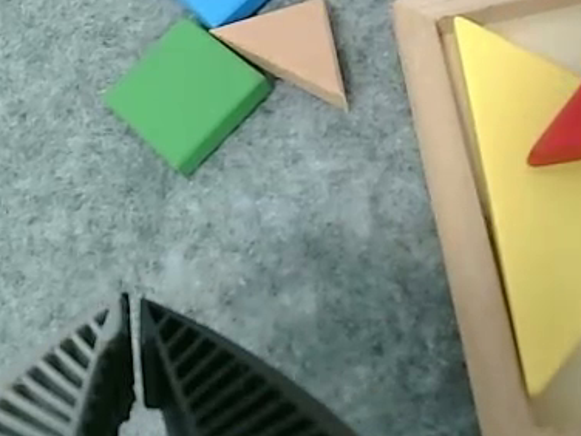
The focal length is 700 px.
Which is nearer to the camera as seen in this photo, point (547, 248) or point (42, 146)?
point (547, 248)

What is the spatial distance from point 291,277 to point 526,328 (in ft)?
0.182

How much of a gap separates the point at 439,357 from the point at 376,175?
48mm

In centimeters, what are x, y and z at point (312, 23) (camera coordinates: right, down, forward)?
(0.6, -5.4, 19.4)

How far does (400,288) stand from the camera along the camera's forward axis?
17.4 centimetres

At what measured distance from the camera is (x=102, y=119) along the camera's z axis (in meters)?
0.206

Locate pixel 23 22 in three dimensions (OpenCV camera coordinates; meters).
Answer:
(-0.089, -0.066, 0.226)

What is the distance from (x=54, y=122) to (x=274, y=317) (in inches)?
3.68

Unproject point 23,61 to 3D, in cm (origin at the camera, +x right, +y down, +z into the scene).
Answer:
(-8.7, -5.2, 22.0)

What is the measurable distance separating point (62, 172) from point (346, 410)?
106mm

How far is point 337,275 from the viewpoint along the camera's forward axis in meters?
0.178

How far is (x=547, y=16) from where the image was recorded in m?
0.187

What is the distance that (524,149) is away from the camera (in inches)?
6.71

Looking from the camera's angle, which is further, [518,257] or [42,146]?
[42,146]

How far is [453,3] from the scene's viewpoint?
0.187 m

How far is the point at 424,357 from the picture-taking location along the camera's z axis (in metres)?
0.168

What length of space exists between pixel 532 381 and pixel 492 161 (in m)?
0.050

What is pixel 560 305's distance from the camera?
0.516 feet

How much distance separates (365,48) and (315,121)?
0.084 feet

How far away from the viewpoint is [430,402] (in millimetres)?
165
